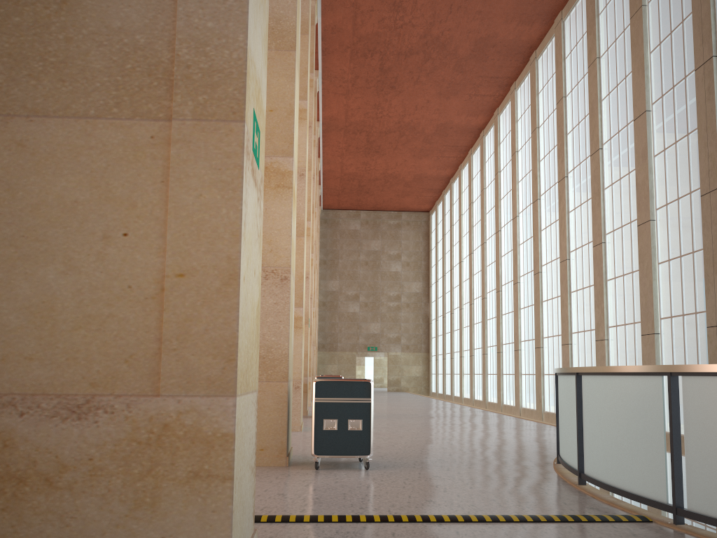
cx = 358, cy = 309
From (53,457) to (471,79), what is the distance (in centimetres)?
3270

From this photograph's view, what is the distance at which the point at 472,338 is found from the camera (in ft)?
137

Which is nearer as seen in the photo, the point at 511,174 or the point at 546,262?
the point at 546,262

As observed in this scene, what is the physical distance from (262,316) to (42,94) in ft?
22.1

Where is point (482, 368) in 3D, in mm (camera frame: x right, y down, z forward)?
(7912, 3787, 39667)

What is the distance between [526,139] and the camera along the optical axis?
31.6 meters

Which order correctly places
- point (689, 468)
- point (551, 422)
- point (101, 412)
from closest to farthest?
point (101, 412)
point (689, 468)
point (551, 422)

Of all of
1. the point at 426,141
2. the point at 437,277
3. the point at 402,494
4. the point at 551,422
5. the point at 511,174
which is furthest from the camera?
the point at 437,277

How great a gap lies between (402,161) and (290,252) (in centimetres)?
3633

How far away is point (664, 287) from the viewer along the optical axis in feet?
60.6

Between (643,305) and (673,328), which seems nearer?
(673,328)

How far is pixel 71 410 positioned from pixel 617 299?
66.5 ft

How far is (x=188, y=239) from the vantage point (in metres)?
4.59

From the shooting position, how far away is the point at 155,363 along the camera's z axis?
14.8 ft

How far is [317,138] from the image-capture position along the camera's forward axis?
127ft

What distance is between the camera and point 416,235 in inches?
2361

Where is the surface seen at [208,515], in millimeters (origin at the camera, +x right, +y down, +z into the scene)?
(-1065, 1462, 4392)

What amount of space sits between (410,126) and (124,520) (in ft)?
124

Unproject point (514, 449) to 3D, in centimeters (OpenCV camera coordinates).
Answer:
(347, 311, 1380)

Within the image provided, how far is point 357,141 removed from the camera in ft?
138

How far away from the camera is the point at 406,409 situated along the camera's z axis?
95.5ft

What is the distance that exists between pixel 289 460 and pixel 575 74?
21420 millimetres

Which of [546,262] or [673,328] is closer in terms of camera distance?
[673,328]
